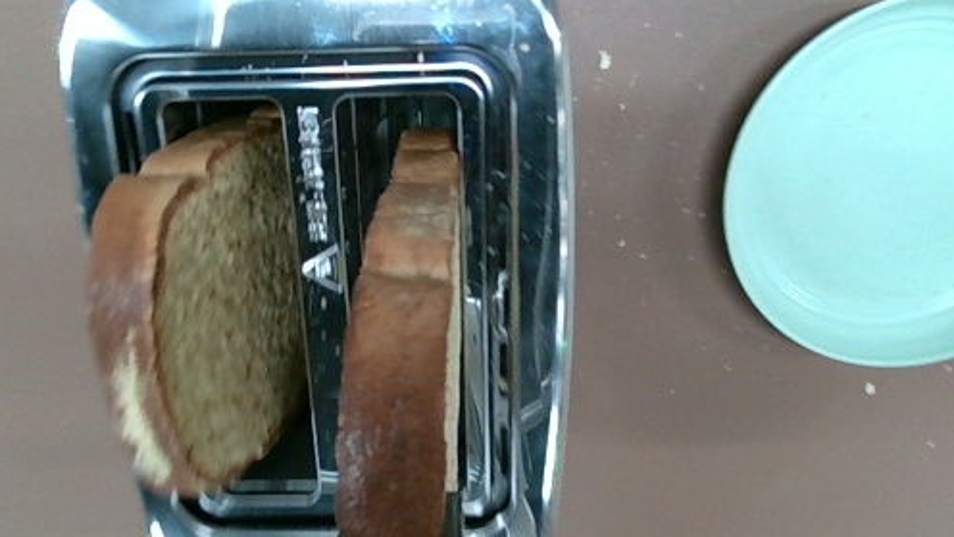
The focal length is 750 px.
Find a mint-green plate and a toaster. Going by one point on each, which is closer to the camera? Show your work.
Mint-green plate: at (891, 206), depth ≈ 39.9 cm
Toaster: at (364, 12), depth ≈ 20.6 cm
Depths: 20.6 < 39.9
Closer to the camera: toaster
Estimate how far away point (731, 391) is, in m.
0.445
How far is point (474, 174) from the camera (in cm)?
22.3
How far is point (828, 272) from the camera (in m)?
0.411
